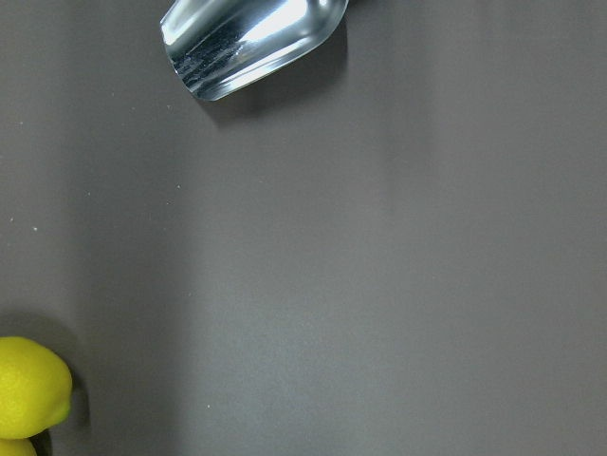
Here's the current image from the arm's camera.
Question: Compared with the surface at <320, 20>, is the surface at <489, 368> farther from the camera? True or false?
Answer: True.

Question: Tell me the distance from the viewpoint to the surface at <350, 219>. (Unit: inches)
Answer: About 14 inches.

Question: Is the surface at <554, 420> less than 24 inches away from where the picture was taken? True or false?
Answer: True.

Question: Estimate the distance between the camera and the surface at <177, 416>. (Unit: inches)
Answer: About 14 inches.

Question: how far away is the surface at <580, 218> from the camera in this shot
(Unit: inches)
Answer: About 14 inches.

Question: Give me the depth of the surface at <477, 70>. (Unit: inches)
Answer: About 14 inches.

